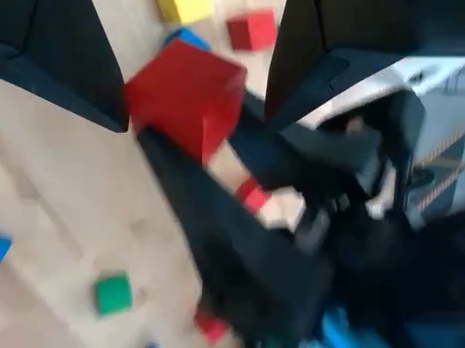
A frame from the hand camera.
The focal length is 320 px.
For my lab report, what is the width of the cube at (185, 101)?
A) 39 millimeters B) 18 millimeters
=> A
